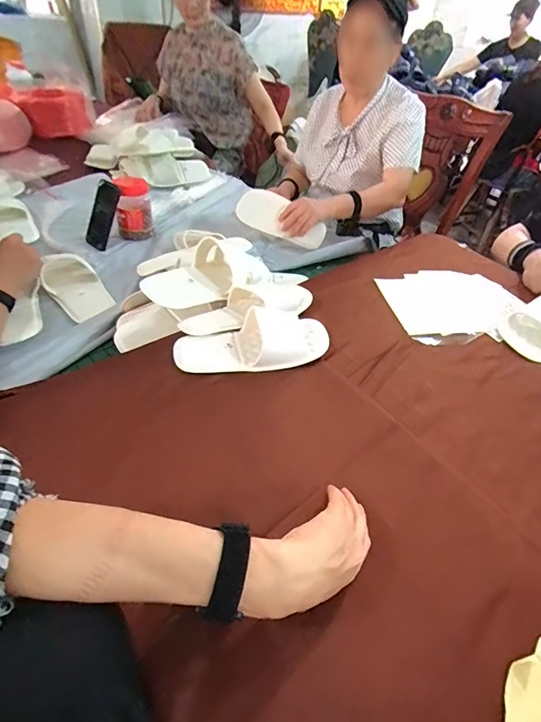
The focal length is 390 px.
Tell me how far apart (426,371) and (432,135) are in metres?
1.200

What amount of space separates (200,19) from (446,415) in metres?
1.752

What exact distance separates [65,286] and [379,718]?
0.832 meters

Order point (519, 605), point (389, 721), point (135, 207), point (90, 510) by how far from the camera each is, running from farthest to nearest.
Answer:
point (135, 207)
point (519, 605)
point (389, 721)
point (90, 510)

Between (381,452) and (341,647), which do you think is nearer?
(341,647)

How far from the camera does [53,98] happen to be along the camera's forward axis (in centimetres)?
129.7

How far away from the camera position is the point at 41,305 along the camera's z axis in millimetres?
776

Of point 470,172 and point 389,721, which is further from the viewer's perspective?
point 470,172

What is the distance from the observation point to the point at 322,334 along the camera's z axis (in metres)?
0.625

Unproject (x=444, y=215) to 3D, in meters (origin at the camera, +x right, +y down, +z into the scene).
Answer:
(0.668, -0.559, 1.514)

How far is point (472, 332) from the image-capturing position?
67.9 cm

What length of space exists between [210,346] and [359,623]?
1.238 ft

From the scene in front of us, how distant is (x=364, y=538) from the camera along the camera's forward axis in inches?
14.90

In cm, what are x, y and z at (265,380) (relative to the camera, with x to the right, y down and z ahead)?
(-0.7, 2.7, 55.6)

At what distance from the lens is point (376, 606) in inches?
14.08

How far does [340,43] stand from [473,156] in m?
0.671

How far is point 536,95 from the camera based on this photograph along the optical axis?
2.004 meters

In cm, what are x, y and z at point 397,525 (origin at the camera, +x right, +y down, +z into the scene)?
(13.4, 17.4, 41.8)

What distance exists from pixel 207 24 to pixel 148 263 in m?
1.284

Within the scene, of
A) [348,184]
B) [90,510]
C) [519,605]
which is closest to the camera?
[90,510]

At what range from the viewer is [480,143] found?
134.4cm

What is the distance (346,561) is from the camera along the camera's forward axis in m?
0.332

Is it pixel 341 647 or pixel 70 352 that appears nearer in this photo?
pixel 341 647
